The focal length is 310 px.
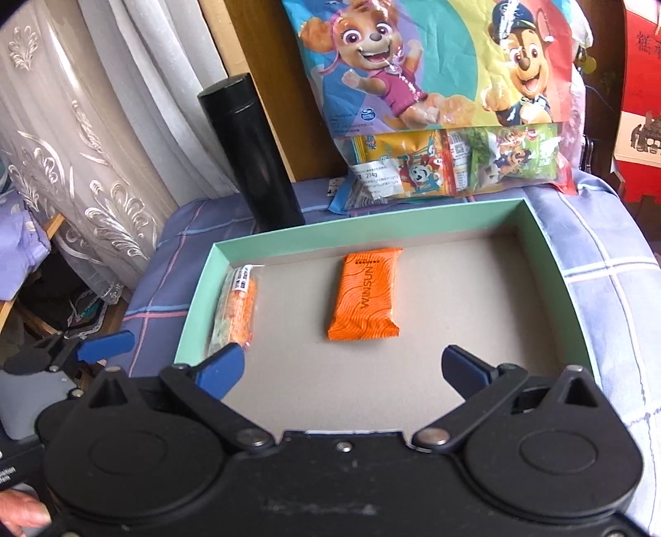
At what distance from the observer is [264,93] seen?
0.387 m

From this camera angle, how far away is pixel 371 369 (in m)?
0.273

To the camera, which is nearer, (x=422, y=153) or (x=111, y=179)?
(x=422, y=153)

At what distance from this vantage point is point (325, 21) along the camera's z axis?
0.255m

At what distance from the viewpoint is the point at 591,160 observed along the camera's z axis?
0.522 metres

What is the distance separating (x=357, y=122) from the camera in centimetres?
32.7

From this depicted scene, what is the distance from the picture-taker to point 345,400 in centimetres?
26.1

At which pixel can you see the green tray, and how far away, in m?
(209, 293), 0.342 m

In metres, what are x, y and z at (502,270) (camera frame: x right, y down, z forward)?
(0.173, -0.002, 0.299)

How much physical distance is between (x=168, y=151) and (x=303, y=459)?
22.23 inches

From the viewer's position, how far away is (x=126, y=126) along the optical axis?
407 millimetres

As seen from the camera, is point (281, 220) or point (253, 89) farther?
point (281, 220)

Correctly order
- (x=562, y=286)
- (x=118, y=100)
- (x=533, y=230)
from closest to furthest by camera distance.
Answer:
(x=562, y=286) → (x=533, y=230) → (x=118, y=100)

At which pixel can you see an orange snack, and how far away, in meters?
[368, 295], 0.298 meters

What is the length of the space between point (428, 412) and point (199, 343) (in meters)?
0.246

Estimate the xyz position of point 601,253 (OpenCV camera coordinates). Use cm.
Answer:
(30.7, -2.3, 26.5)

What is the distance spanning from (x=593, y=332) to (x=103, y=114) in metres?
0.774

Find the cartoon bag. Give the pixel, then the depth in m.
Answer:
[434, 83], 0.277 m

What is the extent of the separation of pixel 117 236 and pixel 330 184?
422 millimetres

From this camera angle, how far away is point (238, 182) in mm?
354
